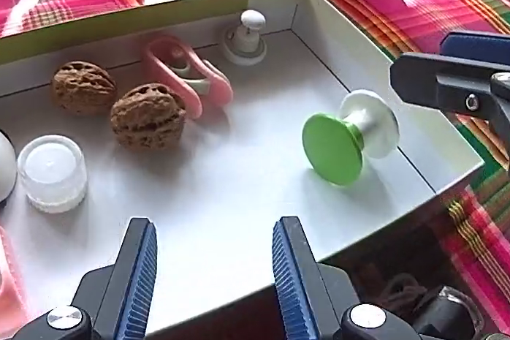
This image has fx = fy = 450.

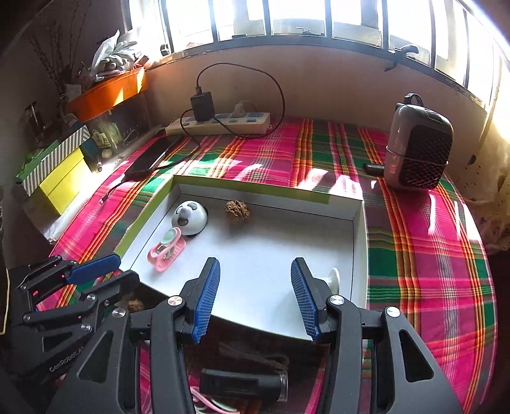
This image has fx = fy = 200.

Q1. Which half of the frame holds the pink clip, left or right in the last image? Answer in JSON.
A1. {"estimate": "left"}

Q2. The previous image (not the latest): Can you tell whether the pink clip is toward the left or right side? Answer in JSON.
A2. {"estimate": "left"}

